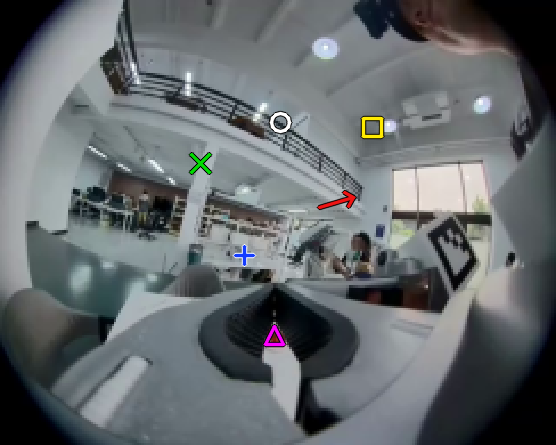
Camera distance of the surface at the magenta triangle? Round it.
0.4 metres
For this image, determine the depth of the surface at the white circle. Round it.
2.7 metres
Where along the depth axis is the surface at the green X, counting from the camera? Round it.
1.9 metres
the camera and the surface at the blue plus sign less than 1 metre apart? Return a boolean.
false
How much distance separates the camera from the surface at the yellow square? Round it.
3.8 metres
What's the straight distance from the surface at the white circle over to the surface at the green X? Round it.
2.1 metres
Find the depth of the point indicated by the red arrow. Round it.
3.9 metres
